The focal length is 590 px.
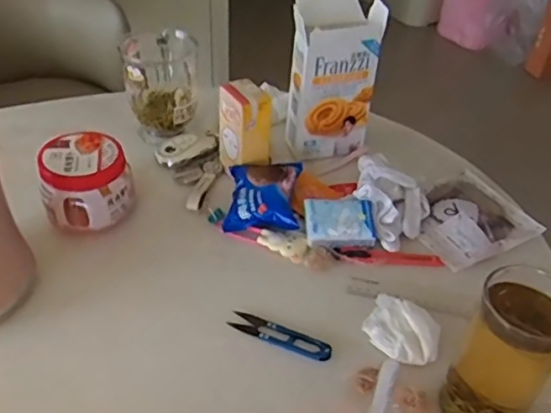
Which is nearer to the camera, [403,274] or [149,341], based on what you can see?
[149,341]

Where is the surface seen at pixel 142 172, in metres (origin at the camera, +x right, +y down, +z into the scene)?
(-0.159, -0.039, 0.721)

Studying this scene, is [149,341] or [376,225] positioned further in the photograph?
[376,225]

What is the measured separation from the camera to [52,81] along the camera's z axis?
141.4 cm

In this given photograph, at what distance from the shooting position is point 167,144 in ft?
2.44

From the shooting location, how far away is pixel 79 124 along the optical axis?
794mm

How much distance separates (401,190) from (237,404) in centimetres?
31.9

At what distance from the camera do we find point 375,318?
55.7 cm

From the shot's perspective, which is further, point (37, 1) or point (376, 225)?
point (37, 1)

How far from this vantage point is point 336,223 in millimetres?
625

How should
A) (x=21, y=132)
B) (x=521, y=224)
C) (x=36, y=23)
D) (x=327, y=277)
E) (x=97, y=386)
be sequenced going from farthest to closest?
(x=36, y=23)
(x=21, y=132)
(x=521, y=224)
(x=327, y=277)
(x=97, y=386)

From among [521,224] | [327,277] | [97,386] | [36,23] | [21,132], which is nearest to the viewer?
[97,386]

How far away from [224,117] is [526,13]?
7.263 ft

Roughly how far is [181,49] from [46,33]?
721 mm

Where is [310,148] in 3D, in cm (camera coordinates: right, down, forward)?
(4.5, -7.3, 75.6)

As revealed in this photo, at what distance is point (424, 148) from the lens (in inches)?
31.34

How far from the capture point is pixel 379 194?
64.8 cm

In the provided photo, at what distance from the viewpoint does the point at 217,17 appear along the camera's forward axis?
2.02 metres

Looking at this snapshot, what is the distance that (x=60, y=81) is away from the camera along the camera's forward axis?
1414mm

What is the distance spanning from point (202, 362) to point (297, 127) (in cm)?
34.4

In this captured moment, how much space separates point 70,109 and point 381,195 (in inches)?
16.86

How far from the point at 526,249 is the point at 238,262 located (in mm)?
323

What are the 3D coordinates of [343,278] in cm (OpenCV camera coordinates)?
(7.0, 7.5, 60.2)
